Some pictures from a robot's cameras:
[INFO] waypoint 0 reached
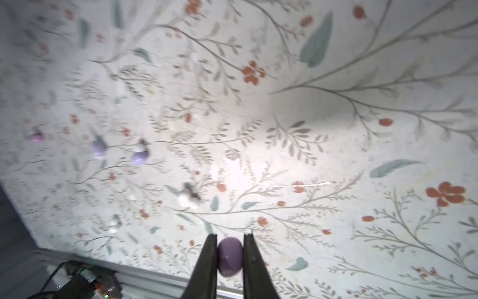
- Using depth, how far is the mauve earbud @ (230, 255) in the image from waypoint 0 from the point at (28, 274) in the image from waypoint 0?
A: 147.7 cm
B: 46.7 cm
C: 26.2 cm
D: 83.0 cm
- D
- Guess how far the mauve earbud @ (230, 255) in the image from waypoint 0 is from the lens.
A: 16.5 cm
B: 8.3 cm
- B
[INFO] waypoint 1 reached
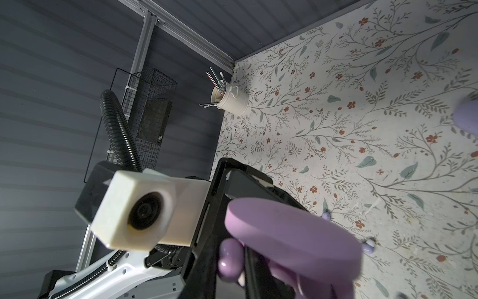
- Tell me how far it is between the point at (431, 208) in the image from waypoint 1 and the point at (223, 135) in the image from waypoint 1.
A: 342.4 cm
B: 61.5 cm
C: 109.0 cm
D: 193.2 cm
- B
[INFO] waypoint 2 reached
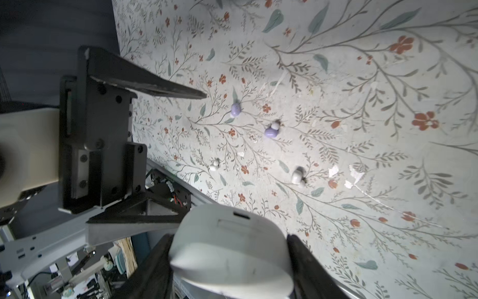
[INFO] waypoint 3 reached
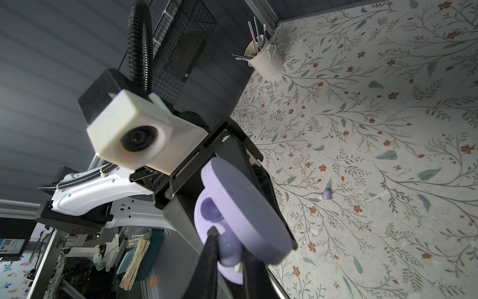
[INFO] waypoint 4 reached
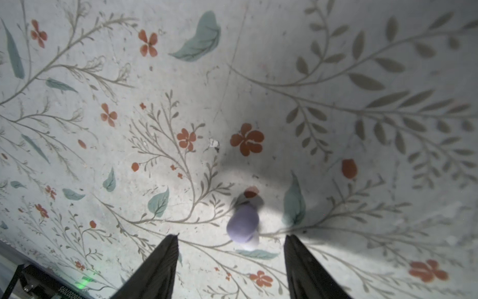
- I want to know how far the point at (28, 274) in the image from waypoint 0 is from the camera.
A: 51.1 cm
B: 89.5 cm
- A
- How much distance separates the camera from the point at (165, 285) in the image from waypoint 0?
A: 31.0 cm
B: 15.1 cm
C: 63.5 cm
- A
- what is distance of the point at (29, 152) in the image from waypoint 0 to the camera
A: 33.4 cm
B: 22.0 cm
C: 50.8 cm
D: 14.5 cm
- A
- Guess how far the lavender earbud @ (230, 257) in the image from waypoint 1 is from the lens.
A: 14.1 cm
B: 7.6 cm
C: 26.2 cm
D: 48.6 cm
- B
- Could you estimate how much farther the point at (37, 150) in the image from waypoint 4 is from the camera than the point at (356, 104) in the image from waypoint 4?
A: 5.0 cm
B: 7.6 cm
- B
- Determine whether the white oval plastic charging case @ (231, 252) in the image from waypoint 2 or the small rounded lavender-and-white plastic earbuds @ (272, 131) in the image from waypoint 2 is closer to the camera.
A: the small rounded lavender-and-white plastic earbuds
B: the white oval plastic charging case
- B
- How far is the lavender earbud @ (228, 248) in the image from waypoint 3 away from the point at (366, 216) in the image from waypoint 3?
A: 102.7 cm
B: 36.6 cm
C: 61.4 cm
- B
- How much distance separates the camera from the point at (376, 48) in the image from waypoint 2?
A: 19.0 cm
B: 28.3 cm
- A
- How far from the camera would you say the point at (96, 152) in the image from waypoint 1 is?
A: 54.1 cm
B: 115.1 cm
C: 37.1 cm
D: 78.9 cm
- A
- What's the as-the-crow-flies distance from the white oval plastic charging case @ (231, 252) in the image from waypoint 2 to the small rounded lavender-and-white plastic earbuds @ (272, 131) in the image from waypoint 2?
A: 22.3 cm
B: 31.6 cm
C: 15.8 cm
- A
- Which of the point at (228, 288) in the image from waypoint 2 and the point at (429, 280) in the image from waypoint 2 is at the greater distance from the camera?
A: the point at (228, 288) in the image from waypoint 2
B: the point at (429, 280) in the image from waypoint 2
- B
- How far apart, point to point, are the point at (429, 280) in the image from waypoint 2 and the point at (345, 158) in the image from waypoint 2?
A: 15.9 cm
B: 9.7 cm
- A
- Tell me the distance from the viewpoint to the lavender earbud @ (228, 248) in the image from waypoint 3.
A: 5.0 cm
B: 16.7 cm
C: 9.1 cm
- C
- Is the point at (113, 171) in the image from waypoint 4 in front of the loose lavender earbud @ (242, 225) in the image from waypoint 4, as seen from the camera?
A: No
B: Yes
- A
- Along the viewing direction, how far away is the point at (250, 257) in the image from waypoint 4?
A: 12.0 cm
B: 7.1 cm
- A
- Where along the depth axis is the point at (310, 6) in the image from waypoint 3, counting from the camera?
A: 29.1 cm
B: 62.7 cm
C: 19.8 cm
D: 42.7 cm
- B
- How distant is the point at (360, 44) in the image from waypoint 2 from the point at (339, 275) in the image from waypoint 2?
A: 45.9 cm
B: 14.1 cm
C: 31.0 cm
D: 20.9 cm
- C
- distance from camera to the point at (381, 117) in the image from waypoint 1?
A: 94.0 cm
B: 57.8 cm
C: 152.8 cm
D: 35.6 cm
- D
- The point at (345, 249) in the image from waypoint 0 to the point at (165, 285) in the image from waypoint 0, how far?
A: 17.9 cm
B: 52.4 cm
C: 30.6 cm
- C
